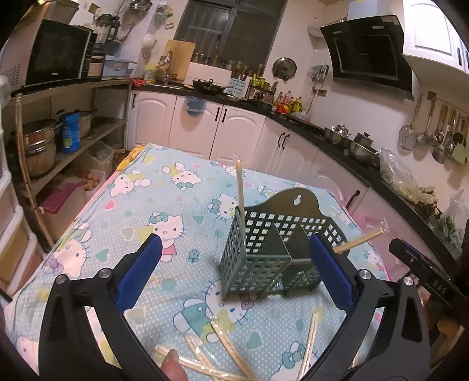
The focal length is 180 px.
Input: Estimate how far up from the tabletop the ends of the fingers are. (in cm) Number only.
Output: 15.5
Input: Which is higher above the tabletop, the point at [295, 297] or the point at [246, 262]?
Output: point at [246, 262]
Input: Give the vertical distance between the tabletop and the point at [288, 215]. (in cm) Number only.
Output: 11.1
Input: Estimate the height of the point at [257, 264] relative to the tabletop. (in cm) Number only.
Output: 8.7
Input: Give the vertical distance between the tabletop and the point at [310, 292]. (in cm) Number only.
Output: 0.0
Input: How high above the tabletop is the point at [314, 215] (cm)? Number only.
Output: 11.7
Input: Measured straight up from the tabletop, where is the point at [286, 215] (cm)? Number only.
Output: 11.1
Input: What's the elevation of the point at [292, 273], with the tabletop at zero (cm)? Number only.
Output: 5.3
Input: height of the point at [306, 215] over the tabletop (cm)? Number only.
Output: 11.5
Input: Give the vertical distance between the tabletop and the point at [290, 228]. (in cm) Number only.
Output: 8.8
